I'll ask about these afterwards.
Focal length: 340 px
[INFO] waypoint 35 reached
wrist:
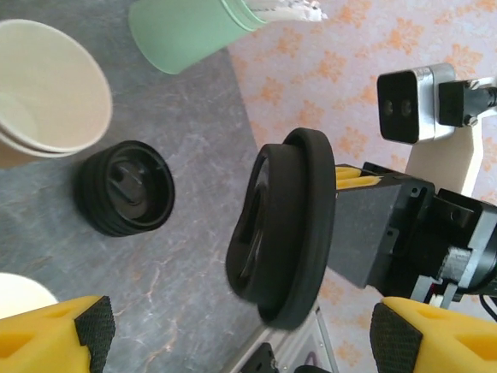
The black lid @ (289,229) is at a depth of 4.7 inches.
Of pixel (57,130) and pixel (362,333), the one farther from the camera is pixel (362,333).
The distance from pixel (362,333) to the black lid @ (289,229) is 26.1 inches.
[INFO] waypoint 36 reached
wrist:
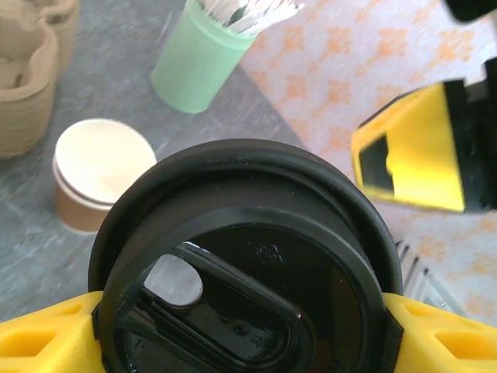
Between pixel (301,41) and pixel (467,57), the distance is 11.4 inches.
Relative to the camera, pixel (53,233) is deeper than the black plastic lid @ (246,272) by 10.1 inches.
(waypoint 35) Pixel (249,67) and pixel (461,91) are 22.1 inches apart.
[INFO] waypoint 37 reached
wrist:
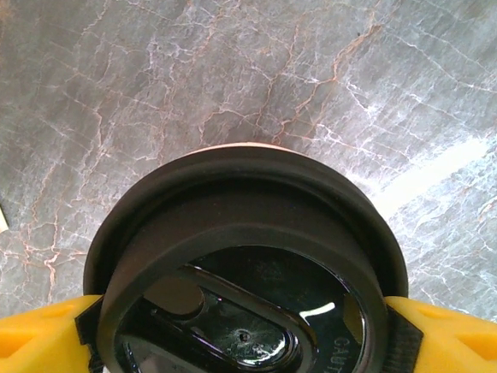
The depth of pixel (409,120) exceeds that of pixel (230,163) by 3.5 inches.
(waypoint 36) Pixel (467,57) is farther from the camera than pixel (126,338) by 17.5 inches.
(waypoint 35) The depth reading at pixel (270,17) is 15.3 inches.
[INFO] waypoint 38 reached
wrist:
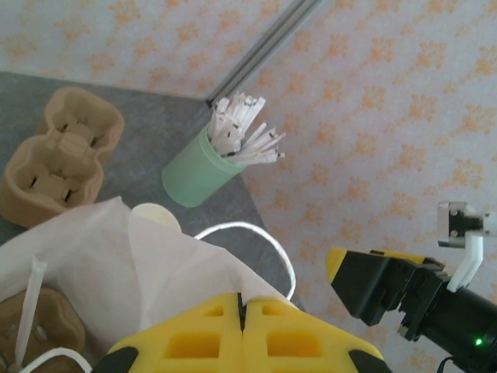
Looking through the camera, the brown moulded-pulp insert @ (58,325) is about 15.6 inches away.
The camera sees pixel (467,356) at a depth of 10.6 inches.
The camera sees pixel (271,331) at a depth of 2.8 inches.
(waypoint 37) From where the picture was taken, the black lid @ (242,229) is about 2.8 inches away.
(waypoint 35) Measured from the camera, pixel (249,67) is 27.1 inches away.
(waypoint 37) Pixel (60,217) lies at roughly 8.0 inches from the camera.
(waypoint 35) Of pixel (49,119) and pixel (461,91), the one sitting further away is pixel (49,119).
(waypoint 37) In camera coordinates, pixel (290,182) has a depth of 3.3 inches.
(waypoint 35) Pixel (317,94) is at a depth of 24.8 inches.
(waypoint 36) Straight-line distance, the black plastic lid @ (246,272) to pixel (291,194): 0.9 inches.
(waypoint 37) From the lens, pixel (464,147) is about 6.8 inches away.
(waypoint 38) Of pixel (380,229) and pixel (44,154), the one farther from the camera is pixel (380,229).
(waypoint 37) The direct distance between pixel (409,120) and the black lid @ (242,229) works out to 5.4 inches.
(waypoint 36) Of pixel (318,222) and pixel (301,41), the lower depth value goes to pixel (318,222).
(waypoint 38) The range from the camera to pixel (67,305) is 15.8 inches.
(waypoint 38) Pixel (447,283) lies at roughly 10.8 inches from the camera.
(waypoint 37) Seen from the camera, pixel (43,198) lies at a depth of 7.9 inches.
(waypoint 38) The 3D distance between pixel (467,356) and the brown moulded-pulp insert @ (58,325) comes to 16.7 inches.
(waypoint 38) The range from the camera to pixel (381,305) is 11.1 inches.
